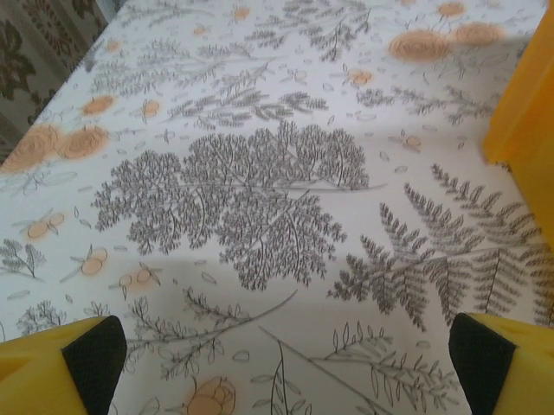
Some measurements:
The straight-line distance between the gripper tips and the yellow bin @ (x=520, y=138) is 14.1 centimeters.
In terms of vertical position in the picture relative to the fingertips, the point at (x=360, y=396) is further down.
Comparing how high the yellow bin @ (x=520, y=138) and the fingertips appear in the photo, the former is higher.
